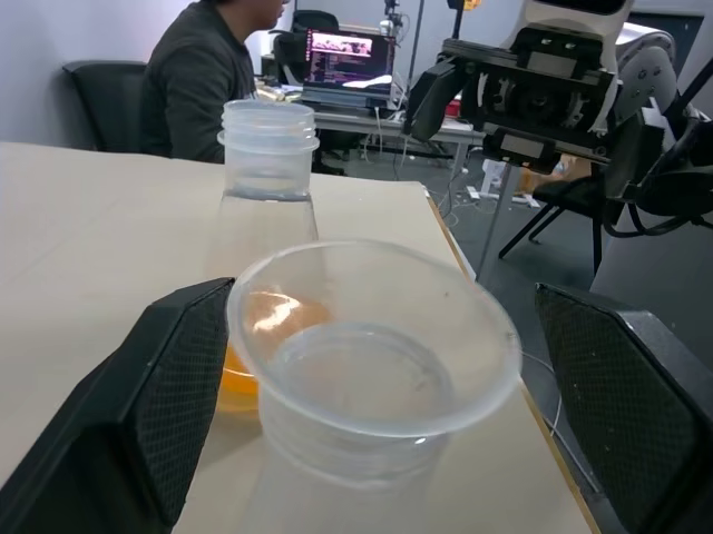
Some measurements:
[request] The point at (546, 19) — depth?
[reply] 195 millimetres
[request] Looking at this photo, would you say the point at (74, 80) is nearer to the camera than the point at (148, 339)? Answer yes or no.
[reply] no
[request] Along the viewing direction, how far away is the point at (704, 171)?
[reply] 308 millimetres
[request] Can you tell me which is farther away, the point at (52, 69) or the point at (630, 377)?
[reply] the point at (52, 69)
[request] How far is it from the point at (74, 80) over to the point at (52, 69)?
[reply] 37 millimetres
